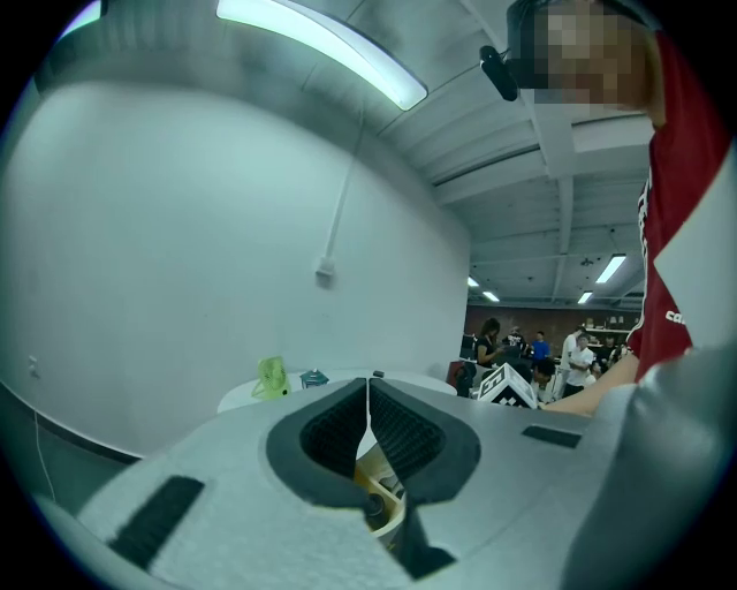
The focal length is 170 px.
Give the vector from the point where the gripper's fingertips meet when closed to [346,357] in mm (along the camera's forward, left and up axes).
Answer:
(952, 157, -356)

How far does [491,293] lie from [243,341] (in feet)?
19.128

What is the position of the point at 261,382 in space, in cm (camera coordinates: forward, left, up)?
(50.3, 36.8, -30.3)

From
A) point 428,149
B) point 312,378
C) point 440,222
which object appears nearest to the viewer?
point 312,378

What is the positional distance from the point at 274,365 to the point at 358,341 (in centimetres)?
61.5

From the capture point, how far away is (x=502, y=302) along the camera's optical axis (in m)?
4.893

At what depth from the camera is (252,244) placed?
736 millimetres

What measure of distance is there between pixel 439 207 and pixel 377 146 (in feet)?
3.205

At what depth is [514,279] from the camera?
12.703 feet

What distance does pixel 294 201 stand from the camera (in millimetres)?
856

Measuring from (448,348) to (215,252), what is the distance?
2.248 m

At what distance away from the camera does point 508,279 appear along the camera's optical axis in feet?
13.147

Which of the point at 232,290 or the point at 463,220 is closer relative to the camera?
the point at 232,290

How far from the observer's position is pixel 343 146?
1.033 metres

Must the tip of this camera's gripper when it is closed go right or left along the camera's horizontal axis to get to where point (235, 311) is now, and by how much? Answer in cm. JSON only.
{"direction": "left", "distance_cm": 62.9}

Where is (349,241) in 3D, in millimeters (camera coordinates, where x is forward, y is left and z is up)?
(1080, 127, 335)

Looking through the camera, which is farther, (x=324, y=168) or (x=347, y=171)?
(x=347, y=171)

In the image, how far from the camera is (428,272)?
1632 mm

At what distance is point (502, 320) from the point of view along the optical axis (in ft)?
16.349

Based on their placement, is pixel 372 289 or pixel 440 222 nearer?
pixel 372 289

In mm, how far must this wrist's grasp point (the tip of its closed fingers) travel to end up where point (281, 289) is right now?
855

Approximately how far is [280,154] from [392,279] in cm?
111.1

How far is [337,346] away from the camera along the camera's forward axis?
1.029 meters

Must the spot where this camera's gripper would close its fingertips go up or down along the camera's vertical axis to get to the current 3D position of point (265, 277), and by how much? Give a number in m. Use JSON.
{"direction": "up", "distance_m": 0.135}

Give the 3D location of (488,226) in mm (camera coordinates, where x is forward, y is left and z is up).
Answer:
(2232, -1804, 1018)

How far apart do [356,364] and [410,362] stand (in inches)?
23.21

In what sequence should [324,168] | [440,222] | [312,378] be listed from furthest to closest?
[440,222] > [324,168] > [312,378]
